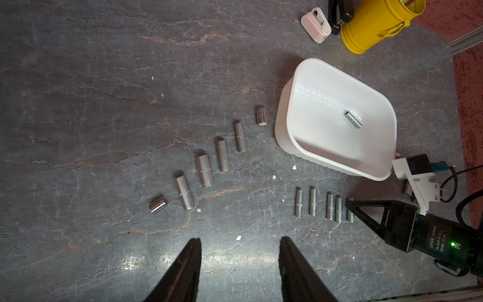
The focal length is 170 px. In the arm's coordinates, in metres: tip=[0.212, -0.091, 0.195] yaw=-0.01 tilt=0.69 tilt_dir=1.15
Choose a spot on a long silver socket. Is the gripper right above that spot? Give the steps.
Long silver socket: pixel (203, 159)
Going straight down, the gripper lands at: (203, 202)
Error right in the image ~ -0.003 m
Error up in the image ~ 0.062 m
Image right, in the arm's axes = (cos(yaw), sin(yaw)) = (cos(-0.01), sin(-0.01)) = (1.000, -0.010)
Image up, in the arm's axes = (-sin(yaw), cos(yaw)) = (0.010, 1.000)
Move = error right * image right + error up * image up = -0.003 * (1.000, -0.010) + 0.062 * (0.010, 1.000) = (-0.002, 0.062) m
Goal = tip + move = (0.212, -0.091) + (-0.002, 0.062) = (0.210, -0.029) m
Distance to move = sqrt((-0.002)**2 + 0.062**2) = 0.062 m
Lined up (within 0.02 m)? 0.062 >= 0.02, so no
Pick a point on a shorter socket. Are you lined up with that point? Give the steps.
Shorter socket: pixel (239, 126)
Going straight down, the gripper lands at: (203, 202)
Error right in the image ~ 0.057 m
Error up in the image ~ 0.119 m
Image right, in the arm's axes = (cos(yaw), sin(yaw)) = (cos(-0.01), sin(-0.01)) = (1.000, -0.010)
Image up, in the arm's axes = (-sin(yaw), cos(yaw)) = (0.010, 1.000)
Move = error right * image right + error up * image up = 0.057 * (1.000, -0.010) + 0.119 * (0.010, 1.000) = (0.058, 0.118) m
Goal = tip + move = (0.212, -0.091) + (0.058, 0.118) = (0.270, 0.027) m
Distance to move = sqrt(0.058**2 + 0.118**2) = 0.131 m
Lined up (within 0.02 m)? 0.131 >= 0.02, so no
